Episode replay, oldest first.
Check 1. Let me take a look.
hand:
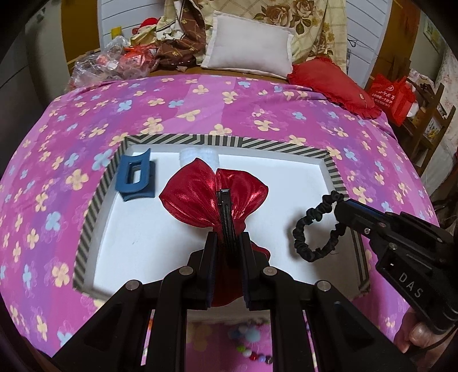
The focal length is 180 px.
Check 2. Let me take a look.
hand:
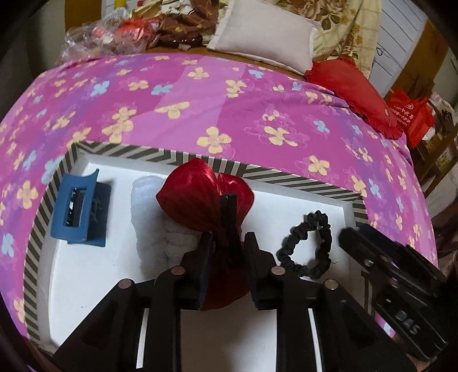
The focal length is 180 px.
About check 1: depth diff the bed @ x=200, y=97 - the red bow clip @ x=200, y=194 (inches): 10
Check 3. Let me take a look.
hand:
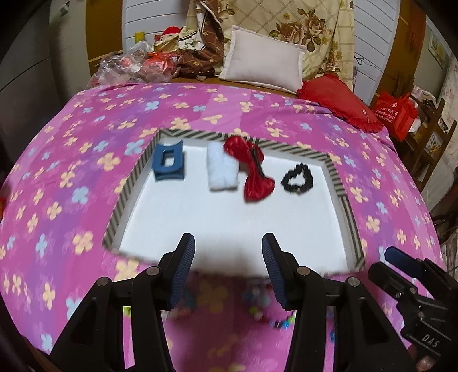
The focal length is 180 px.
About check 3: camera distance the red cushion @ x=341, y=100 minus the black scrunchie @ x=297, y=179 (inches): 10
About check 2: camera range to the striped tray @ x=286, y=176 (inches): 6
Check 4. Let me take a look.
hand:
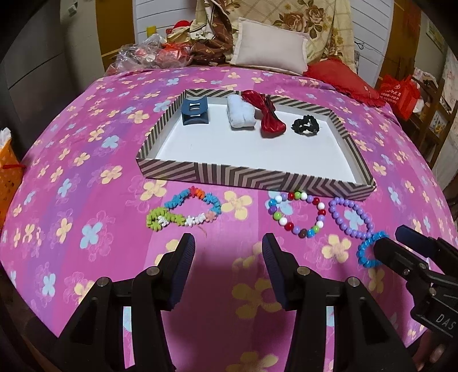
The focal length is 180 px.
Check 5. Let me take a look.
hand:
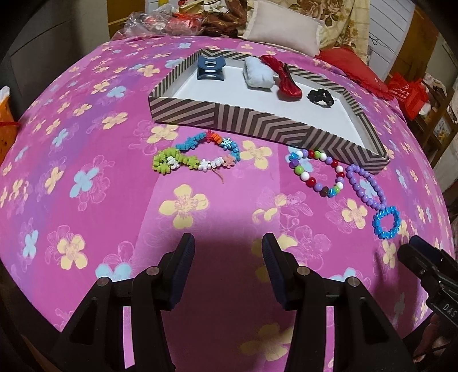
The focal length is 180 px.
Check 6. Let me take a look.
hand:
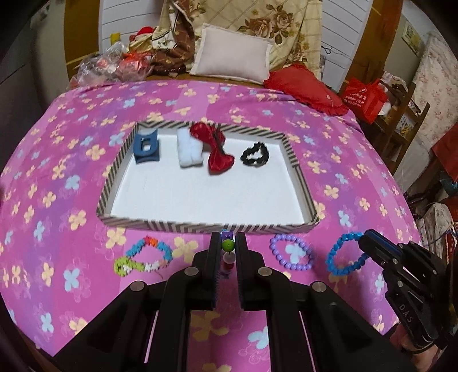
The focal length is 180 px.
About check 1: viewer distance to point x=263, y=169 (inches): 10
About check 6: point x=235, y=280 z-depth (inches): 8
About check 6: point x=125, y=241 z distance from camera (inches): 8
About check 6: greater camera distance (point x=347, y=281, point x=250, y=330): point x=347, y=281
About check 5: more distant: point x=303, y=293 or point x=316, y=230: point x=316, y=230
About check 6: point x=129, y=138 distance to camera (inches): 11
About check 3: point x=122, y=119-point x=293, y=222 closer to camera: point x=293, y=222
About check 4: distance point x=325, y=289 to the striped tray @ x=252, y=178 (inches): 6
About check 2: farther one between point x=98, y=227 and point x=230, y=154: point x=230, y=154
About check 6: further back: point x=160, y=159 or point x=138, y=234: point x=160, y=159
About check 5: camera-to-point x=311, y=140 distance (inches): 7
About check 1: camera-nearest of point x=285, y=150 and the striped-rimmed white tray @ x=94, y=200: striped-rimmed white tray @ x=94, y=200
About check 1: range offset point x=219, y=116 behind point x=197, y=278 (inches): 10
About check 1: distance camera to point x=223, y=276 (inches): 4
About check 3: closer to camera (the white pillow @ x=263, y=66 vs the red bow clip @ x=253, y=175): red bow clip
